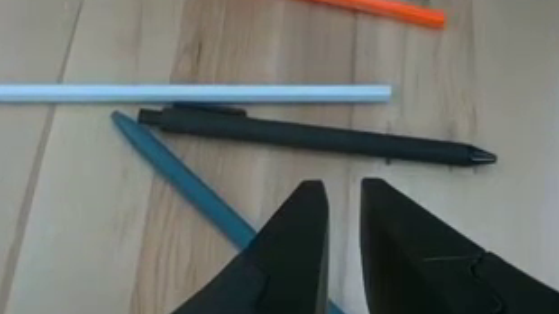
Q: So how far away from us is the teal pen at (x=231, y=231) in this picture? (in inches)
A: about 8.9 inches
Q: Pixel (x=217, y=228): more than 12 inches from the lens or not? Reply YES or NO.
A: NO
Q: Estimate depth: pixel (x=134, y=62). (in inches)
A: about 9.7 inches
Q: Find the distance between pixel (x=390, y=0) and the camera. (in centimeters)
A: about 26.1 centimeters
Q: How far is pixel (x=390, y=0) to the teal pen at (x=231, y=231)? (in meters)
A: about 0.125 meters
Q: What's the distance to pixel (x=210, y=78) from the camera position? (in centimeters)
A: about 24.7 centimeters
